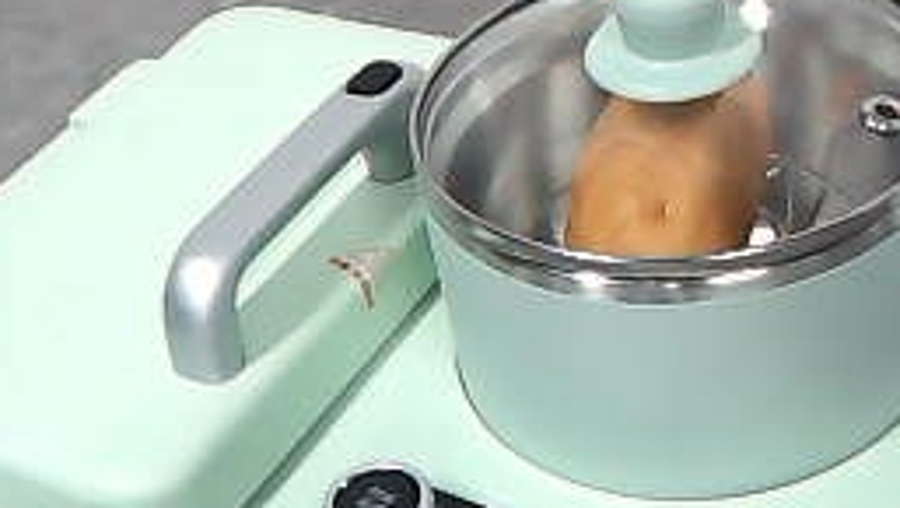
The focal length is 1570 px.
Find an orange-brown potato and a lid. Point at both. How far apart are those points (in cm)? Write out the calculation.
Orange-brown potato: at (670, 176), depth ≈ 44.9 cm
Lid: at (849, 64), depth ≈ 46.7 cm
Gap across the image ≈ 6.6 cm
Depth gap = 46.7 - 44.9 = 1.8 cm
Distance = sqrt(gap across the image^2 + depth gap^2) = sqrt(6.6^2 + 1.8^2) = 6.8 cm
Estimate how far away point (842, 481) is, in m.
0.460
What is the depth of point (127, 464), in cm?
47.6
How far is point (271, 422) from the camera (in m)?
0.495
